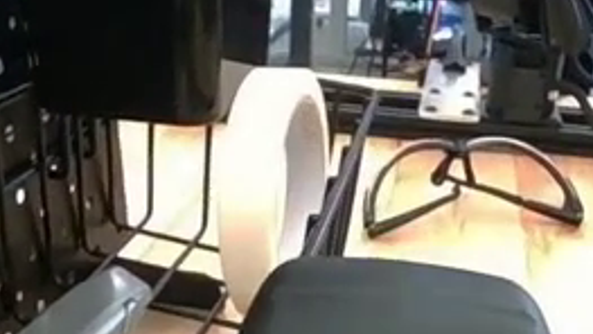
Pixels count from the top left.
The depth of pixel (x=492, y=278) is 4.3 in.
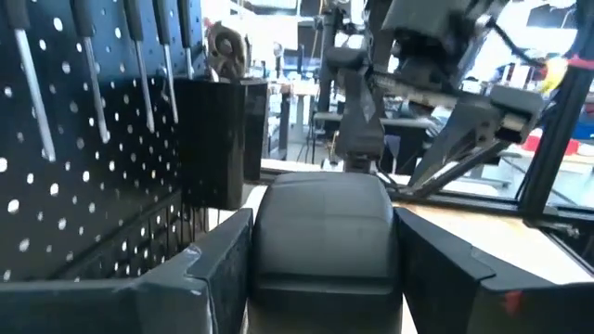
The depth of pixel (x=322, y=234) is 3.6 in.
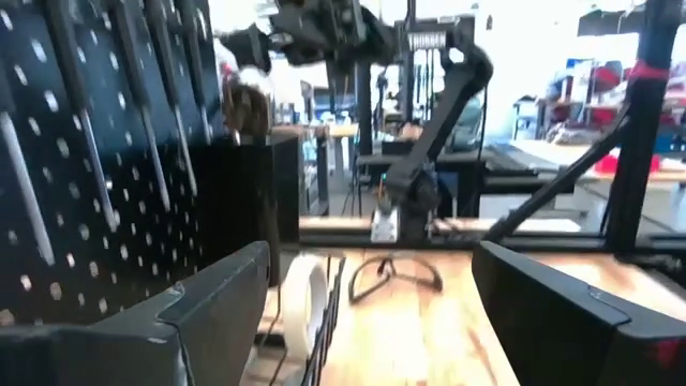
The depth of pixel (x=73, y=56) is 6.4 in.
